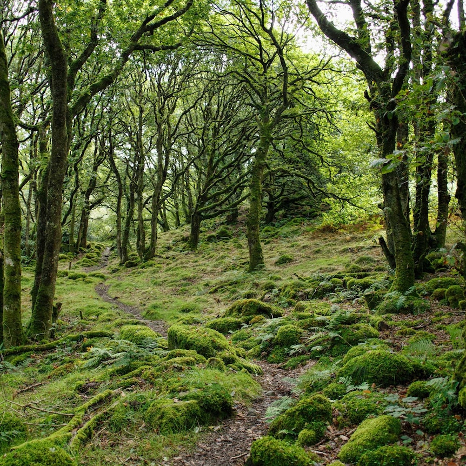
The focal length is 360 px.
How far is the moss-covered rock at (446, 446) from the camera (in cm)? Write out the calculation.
Opposite edges: (429, 446), (459, 446)
True size ≈ 25.3 cm
Apparent size = 459 - 429 = 30 px
Distance = focal length * true size / apparent size = 360 * 25.3 / 30 = 303.6 cm
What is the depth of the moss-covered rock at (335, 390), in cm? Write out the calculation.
Opposite edges: (322, 390), (345, 390)
True size ≈ 31.5 cm
Apparent size = 345 - 322 = 23 px
Distance = focal length * true size / apparent size = 360 * 31.5 / 23 = 493.0 cm
